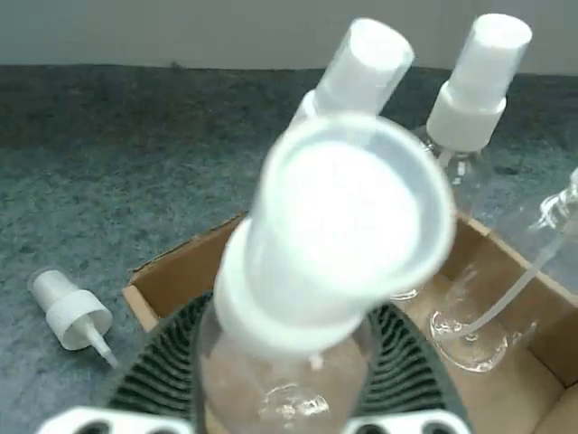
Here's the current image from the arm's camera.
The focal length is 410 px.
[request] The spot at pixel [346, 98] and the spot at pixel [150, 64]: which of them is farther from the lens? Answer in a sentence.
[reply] Comparing the spot at pixel [150, 64] and the spot at pixel [346, 98], the more distant object is the spot at pixel [150, 64].
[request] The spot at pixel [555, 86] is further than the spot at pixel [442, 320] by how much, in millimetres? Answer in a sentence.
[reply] The difference in camera distance, the spot at pixel [555, 86] minus the spot at pixel [442, 320], is 159 millimetres.
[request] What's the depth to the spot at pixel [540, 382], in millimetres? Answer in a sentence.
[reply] Relative to the camera, the spot at pixel [540, 382] sits at a depth of 200 millimetres.
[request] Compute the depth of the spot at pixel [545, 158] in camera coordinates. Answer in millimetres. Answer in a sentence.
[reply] In this image, the depth of the spot at pixel [545, 158] is roughly 311 millimetres.
